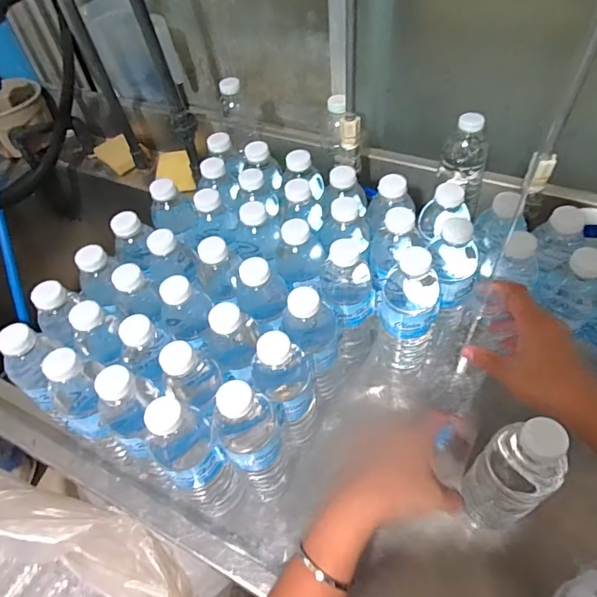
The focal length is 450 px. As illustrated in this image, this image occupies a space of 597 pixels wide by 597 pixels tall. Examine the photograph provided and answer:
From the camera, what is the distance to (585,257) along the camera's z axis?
1.412 ft

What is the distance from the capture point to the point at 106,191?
104.9 cm

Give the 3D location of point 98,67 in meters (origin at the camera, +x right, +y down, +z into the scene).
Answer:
(-0.333, -0.384, 0.745)

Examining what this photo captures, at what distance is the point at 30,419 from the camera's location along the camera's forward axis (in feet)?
1.991

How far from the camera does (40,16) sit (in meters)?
1.018

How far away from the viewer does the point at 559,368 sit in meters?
0.363

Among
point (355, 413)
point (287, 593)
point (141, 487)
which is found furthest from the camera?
point (355, 413)

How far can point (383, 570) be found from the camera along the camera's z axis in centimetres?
48.6

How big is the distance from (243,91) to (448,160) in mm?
497

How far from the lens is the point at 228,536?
50.0cm

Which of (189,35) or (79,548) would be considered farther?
(189,35)

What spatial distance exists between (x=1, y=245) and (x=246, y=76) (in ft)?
2.027

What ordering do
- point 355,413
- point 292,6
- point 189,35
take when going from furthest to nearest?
point 189,35 → point 292,6 → point 355,413

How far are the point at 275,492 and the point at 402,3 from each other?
27.74 inches

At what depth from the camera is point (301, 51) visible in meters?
0.817

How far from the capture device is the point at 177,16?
86.7 centimetres

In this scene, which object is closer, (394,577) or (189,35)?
(394,577)

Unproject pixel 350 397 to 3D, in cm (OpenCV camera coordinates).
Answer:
(6.9, 13.1, 59.4)

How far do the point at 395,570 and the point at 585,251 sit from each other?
38.4 cm

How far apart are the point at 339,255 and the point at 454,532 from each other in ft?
1.102

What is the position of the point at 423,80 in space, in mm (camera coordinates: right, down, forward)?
(201, -351, 719)

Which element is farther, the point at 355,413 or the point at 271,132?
the point at 271,132

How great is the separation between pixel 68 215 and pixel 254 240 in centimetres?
76.8
